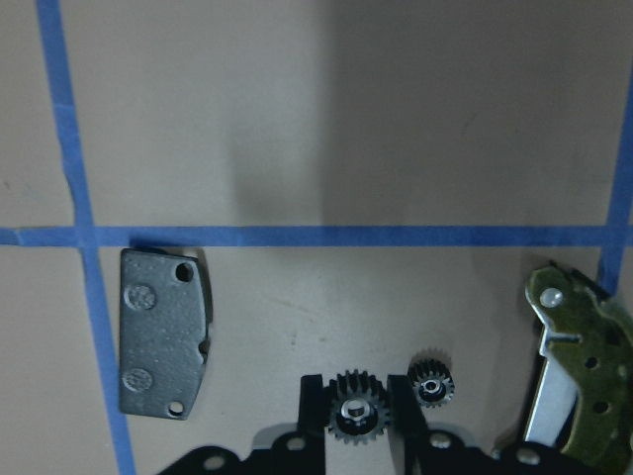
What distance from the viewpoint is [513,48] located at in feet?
0.60

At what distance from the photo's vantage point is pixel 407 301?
8.61 inches

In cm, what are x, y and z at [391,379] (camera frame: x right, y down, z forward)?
(2.4, 4.6, 15.1)

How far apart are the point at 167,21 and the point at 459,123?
12.5cm

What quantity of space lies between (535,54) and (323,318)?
14.6cm

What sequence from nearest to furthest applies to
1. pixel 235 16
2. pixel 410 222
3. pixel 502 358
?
pixel 235 16
pixel 410 222
pixel 502 358

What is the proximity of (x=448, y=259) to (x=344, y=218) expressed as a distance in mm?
52

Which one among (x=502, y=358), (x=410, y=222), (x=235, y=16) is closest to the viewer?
(x=235, y=16)

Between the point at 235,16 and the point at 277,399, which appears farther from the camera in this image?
the point at 277,399

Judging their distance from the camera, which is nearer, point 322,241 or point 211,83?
point 211,83

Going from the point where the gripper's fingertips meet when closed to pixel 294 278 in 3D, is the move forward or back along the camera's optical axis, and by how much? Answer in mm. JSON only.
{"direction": "forward", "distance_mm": 56}

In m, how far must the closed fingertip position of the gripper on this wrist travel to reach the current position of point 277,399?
0.09

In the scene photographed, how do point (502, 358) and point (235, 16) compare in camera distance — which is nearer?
point (235, 16)

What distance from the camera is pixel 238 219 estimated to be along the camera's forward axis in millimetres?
207

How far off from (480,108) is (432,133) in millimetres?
21

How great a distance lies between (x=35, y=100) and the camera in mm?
192

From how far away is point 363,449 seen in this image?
0.13 metres

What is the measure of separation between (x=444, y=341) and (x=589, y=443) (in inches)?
3.32

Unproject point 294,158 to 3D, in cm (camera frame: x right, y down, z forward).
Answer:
(-1.1, -3.5, 19.8)

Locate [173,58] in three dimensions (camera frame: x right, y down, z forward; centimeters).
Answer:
(-5.9, -7.3, 18.6)

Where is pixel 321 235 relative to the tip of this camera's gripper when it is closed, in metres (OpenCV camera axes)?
(-0.011, -0.059, 0.049)

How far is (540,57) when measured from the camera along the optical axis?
0.602 ft

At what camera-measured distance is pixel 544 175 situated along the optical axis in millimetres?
199

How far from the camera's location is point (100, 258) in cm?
21.4

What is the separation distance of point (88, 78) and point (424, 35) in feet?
0.45

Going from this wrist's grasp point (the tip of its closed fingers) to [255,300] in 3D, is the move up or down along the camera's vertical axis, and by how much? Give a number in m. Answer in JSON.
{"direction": "up", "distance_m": 0.028}

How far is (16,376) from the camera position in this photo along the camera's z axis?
236 millimetres
